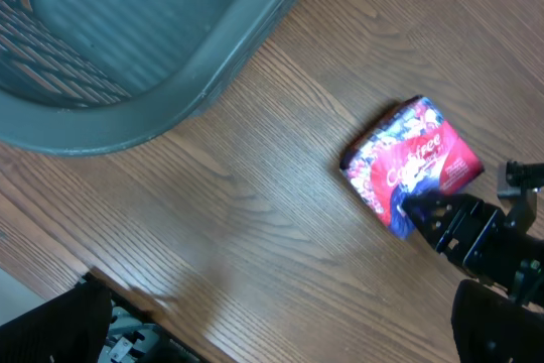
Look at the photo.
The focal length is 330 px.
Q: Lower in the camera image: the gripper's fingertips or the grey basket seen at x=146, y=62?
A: the gripper's fingertips
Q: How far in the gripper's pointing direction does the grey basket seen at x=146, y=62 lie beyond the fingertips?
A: 34.5 centimeters
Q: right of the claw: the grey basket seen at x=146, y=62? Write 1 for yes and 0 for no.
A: 0
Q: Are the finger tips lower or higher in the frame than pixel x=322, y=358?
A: higher
